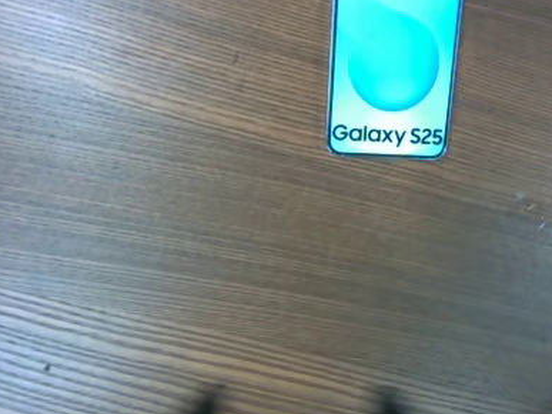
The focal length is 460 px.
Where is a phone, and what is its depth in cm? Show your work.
Pixel: (395, 36)
Endpoints: (329, 67), (455, 73)
Size in pixels = sqrt((455 - 329)^2 + (73 - 67)^2) = 126 px
Real size: about 7.0 cm
Depth = focal length * real size / size in pixels = 460 * 7.0 / 126 = 25.6 cm
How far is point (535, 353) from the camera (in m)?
0.314
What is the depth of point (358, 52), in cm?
25.1
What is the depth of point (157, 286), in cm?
28.1
